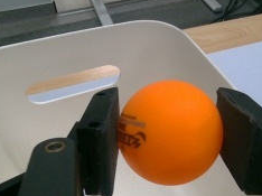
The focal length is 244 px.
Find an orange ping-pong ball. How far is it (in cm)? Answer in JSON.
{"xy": [170, 131], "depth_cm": 9.2}
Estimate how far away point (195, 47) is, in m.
0.18
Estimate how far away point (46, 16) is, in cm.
162.3
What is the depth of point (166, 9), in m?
1.77
